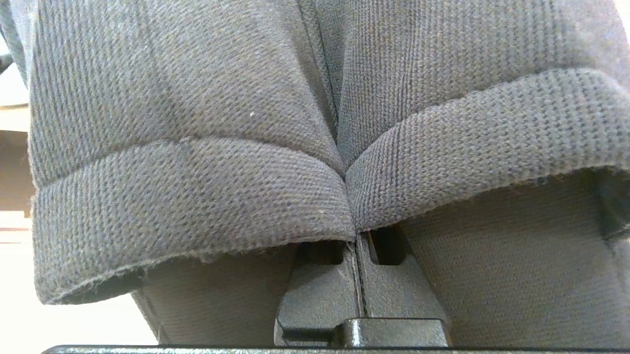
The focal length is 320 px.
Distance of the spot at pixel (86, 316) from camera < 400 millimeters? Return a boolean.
False
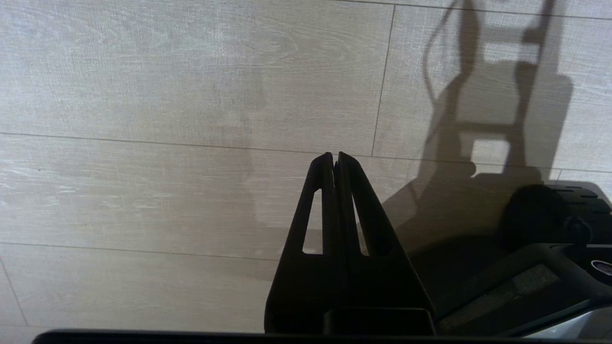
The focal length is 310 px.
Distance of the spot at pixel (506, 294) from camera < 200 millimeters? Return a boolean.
False
